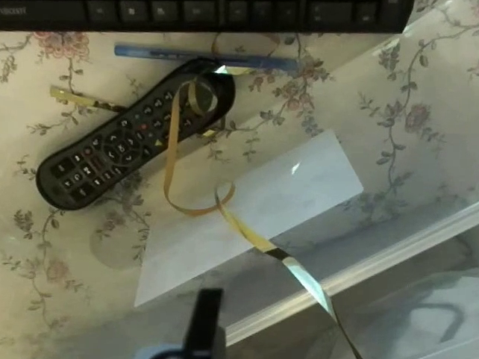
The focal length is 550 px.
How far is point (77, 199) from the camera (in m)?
0.49
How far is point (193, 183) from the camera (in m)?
0.51
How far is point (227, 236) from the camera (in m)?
0.35
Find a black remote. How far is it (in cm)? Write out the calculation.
Pixel: (89, 169)
Edge pixels: (46, 200), (229, 74)
Apparent span = √((229 - 46)² + (200 - 74)²) = 222 px
Real span ≈ 19.8 cm
Depth = focal length · real span / apparent span = 550 · 19.8 / 222 = 49.1 cm
